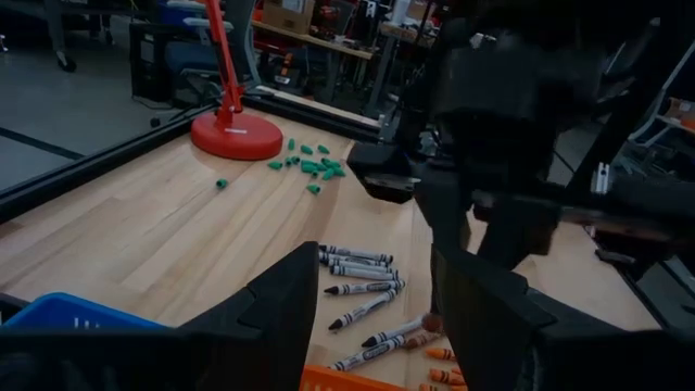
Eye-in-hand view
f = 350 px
[request] Please say which is farther from the gripper's fingertips: the blue basket located at x=59, y=311 or the orange basket located at x=317, y=374.
A. the orange basket
B. the blue basket
[reply] B.
[request] Does the grey crayon located at x=329, y=249 have to move farther from or closer to the camera to get to the blue basket located at x=59, y=311?
A. farther
B. closer
[reply] B.
[request] Moving left or right — which one takes the gripper away from the grey crayon located at x=329, y=249?
A. right
B. left
[reply] A.
[request] In the displayed image, does the orange basket located at x=317, y=374 lie down or up relative to the grey crayon located at x=329, y=249?
A. up
B. down
[reply] B.
